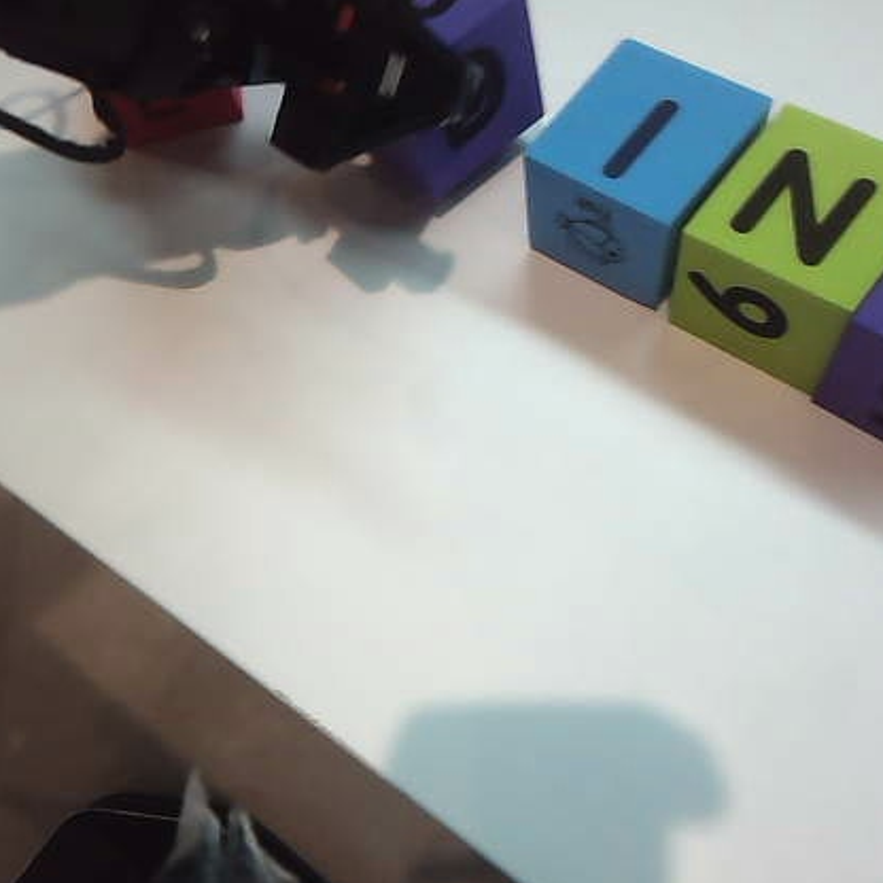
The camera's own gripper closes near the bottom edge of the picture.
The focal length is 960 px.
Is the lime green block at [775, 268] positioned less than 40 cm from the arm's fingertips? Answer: yes
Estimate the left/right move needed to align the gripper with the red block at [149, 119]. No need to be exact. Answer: 6 cm left
